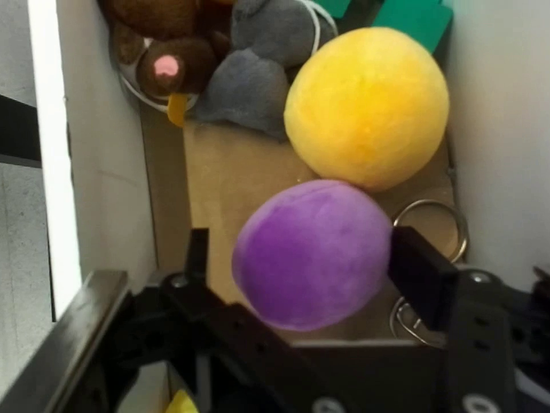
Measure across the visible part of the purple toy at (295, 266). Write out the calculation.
True span: about 6.2 cm
Opposite edges: (247, 299), (381, 210)
Span in pixels = sqrt((381 - 247)^2 + (299 - 210)^2) = 161 px
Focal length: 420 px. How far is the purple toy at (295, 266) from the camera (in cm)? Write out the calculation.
Distance from the camera = focal length * true span / span in pixels = 420 * 6.2 / 161 = 16.2 cm
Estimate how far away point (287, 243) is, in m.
0.152
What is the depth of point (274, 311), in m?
0.156
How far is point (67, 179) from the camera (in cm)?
15.2
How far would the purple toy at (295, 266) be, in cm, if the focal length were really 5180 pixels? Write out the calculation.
Distance from the camera = focal length * true span / span in pixels = 5180 * 6.2 / 161 = 199.5 cm
